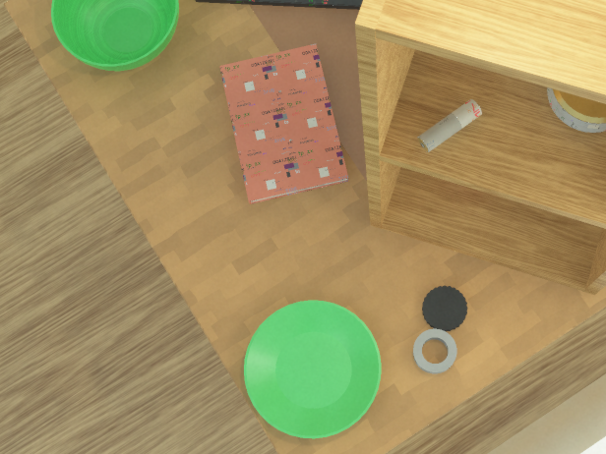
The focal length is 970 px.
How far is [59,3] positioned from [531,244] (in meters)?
0.682

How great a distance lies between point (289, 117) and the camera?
126.4 centimetres

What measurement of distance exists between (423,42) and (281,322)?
0.595m

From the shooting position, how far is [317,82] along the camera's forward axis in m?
1.272

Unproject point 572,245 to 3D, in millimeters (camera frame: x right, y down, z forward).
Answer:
(333, 23, 1191)

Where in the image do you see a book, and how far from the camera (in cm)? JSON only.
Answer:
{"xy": [283, 124], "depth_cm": 126.2}

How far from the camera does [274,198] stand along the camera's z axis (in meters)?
1.253

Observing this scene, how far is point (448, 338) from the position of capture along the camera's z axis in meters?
1.173

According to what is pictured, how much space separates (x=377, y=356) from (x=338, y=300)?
90 mm

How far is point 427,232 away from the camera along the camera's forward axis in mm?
1211

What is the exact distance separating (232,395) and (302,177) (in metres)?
0.785

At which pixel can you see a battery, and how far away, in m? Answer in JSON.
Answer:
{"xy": [450, 125], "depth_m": 0.927}

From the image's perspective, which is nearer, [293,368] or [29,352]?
[293,368]

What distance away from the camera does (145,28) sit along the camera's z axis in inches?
52.10

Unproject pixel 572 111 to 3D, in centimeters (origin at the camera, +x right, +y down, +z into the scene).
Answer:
(25.3, -10.9, 90.4)

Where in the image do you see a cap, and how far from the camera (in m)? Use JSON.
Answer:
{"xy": [445, 308], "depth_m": 1.189}

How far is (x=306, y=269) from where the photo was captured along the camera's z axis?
1228 mm

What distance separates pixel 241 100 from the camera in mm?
1275

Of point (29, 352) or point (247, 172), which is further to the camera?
point (29, 352)
